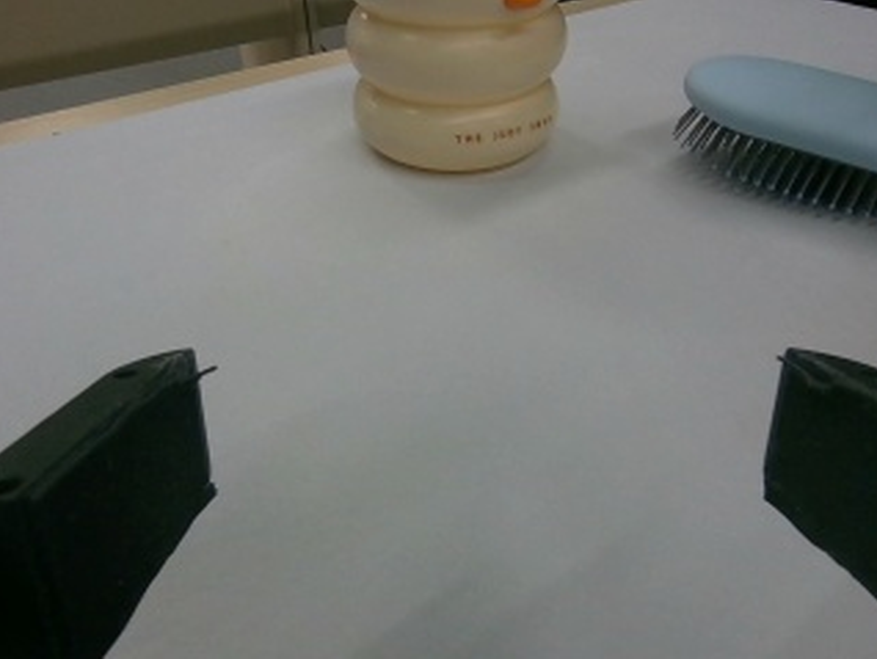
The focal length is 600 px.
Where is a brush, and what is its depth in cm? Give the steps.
Position in the image: (839, 142)
Edge pixels: (835, 209), (864, 81)
Span in the image = sqrt((864 - 835)**2 + (209 - 81)**2) = 131 px
Real span ~ 5.8 cm
Distance = focal length * real span / span in the image = 600 * 5.8 / 131 = 26.6 cm
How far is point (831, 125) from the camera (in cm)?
24.3
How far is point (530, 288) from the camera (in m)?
0.226
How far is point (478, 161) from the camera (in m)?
0.277
